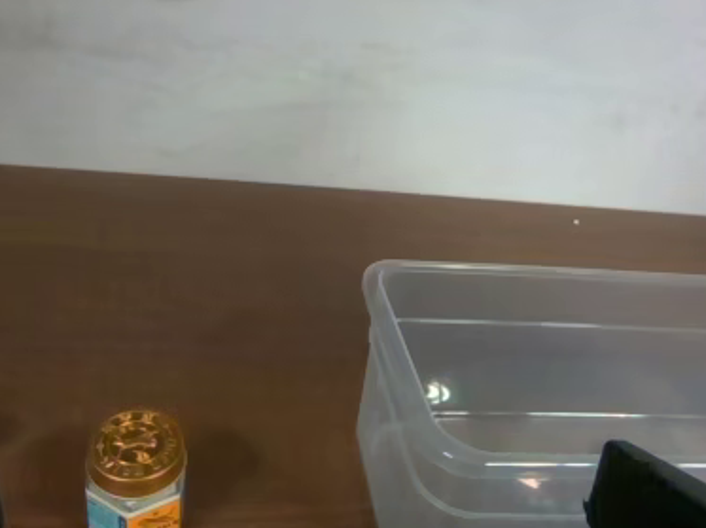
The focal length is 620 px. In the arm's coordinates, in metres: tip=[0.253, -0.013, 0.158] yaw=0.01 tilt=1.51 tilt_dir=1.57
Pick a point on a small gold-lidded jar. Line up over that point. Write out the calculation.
Small gold-lidded jar: at (133, 479)
Going straight down, the gripper lands: below the picture
Offset right in the picture: about -0.050 m
Offset up in the picture: about 0.099 m
Picture right, in the arm's axes = (cos(yaw), sin(yaw)) = (cos(0.01), sin(0.01)) = (1.000, 0.010)
Picture up, in the arm's axes = (-sin(yaw), cos(yaw)) = (-0.010, 1.000)
Move = offset right * picture right + offset up * picture up = -0.050 * (1.000, 0.010) + 0.099 * (-0.010, 1.000) = (-0.051, 0.099) m
Goal = tip + move = (0.253, -0.013) + (-0.051, 0.099) = (0.202, 0.086) m
Length of the move = sqrt((-0.051)^2 + 0.099^2) = 0.111 m
Lined up before the move (within 0.02 m)? 0.111 >= 0.02, so no
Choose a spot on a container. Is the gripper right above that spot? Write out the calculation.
Container: at (602, 281)
Going straight down, the gripper lands: below the picture
Offset right in the picture: about 0.173 m
Offset up in the picture: about 0.215 m
Picture right, in the arm's axes = (cos(yaw), sin(yaw)) = (cos(0.01), sin(0.01)) = (1.000, 0.010)
Picture up, in the arm's axes = (-sin(yaw), cos(yaw)) = (-0.010, 1.000)
Move = offset right * picture right + offset up * picture up = 0.173 * (1.000, 0.010) + 0.215 * (-0.010, 1.000) = (0.171, 0.217) m
Goal = tip + move = (0.253, -0.013) + (0.171, 0.217) = (0.424, 0.204) m
Length of the move = sqrt(0.171^2 + 0.217^2) = 0.276 m
Lined up (within 0.02 m)? 0.276 >= 0.02, so no
